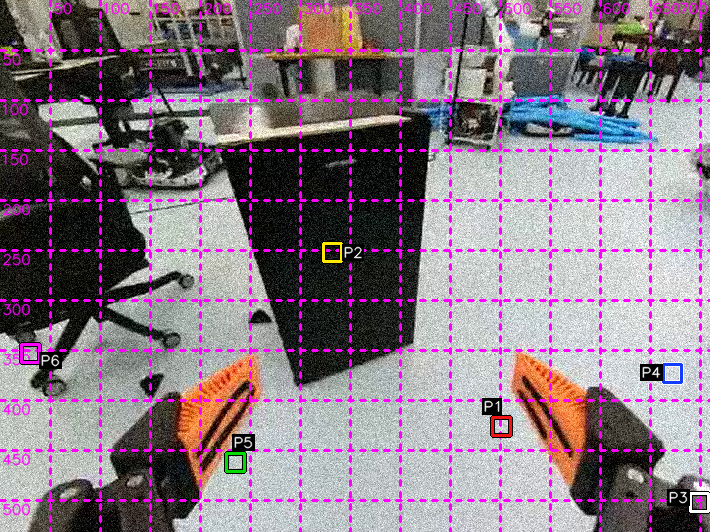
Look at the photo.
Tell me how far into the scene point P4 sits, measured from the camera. Around 101.5 cm
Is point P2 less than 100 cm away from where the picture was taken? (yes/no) Yes
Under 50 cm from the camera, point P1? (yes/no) No
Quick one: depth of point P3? Around 7.9 cm
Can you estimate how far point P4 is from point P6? Around 240.1 cm
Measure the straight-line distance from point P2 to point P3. Around 77.9 cm
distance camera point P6 Around 131.1 cm
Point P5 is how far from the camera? Around 90.1 cm
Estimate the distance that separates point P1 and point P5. Around 78.5 cm
